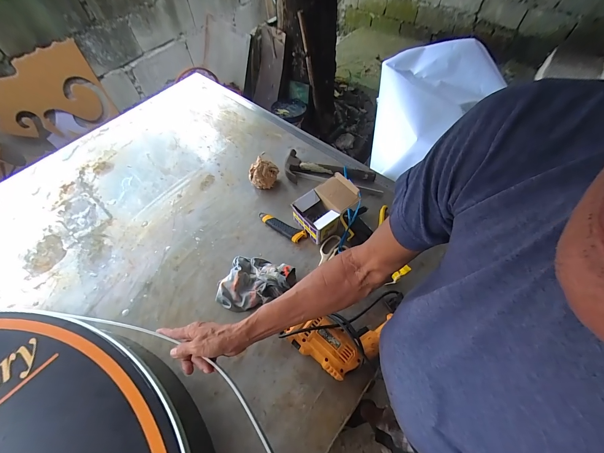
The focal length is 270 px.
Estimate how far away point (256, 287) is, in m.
0.636
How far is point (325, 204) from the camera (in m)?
0.704
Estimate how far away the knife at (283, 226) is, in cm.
76.3
